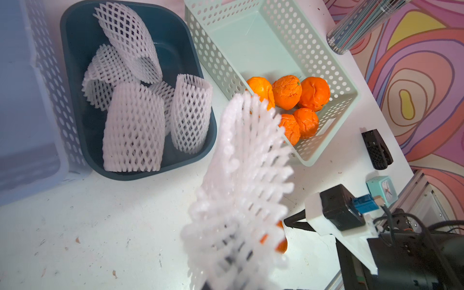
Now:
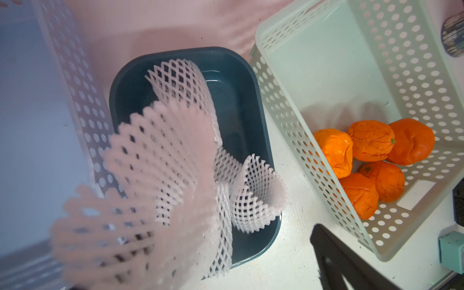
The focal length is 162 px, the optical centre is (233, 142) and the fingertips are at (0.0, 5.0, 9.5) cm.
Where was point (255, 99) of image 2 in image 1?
[189, 46]
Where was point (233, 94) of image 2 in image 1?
[176, 54]
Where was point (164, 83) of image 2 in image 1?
[108, 16]
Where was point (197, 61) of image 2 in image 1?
[139, 14]
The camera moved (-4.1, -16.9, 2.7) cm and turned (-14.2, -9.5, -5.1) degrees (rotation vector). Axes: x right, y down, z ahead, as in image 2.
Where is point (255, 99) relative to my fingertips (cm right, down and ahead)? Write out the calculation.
Same point in image 1: (189, 46)
Lens distortion: small
Corrected for the turn = (189, 46) rotated by (14.2, 9.5, 5.1) degrees = (223, -18)
Shift in y = -18 - 99 = -117 px
Pixels from centre = -18 - 142 = -160 px
Depth = (focal length · move down - pixels from centre · move ahead) / shift = (162 · (-16.9) - (-160) · 2.7) / (-117) = (-2737.8 - (-432)) / (-117) = -2305.8 / (-117) = 19.7 cm
Right of the camera ≈ 2.7 cm
Down from the camera ≈ -4.8 cm
From the fingertips = (right, down, depth) - fingertips = (2.7, -4.8, 19.7) - (0.0, 5.0, 9.5) = (2.7, -9.8, 10.2) cm
If I closed now, would that point be between the fingertips? no
